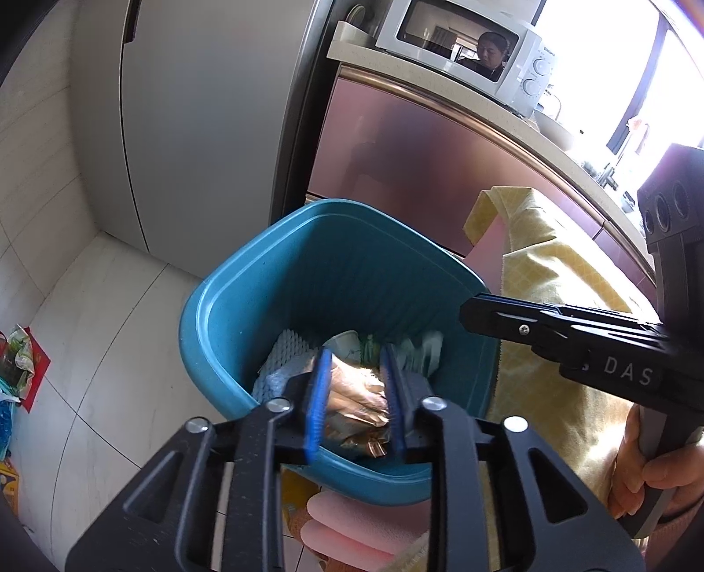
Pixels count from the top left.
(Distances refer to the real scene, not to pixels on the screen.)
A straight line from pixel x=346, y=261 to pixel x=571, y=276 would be 0.219 meters long.
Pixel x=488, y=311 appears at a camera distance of 0.128 meters.
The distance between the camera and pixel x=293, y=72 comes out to 0.343 meters.
